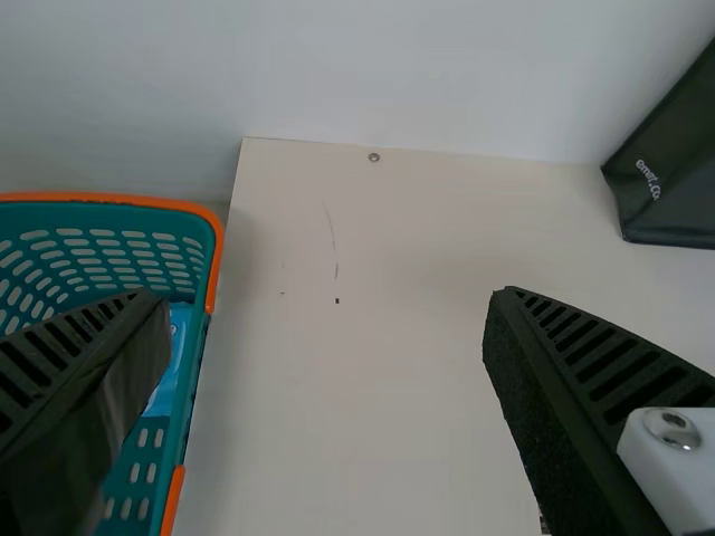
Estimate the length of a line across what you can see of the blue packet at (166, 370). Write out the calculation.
Real size ≈ 13.4 cm
Opposite edges: (155, 415), (184, 304)
Size in pixels = √((184 − 155)² + (415 − 304)²) = 115 px
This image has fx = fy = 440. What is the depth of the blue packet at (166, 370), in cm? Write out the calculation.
Distance = focal length × real size / size in pixels = 440 × 13.4 / 115 = 51.3 cm
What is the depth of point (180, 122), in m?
0.538
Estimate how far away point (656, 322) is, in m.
0.485
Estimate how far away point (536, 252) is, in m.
0.516
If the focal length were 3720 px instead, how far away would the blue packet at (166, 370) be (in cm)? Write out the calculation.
Distance = focal length × real size / size in pixels = 3720 × 13.4 / 115 = 433.5 cm
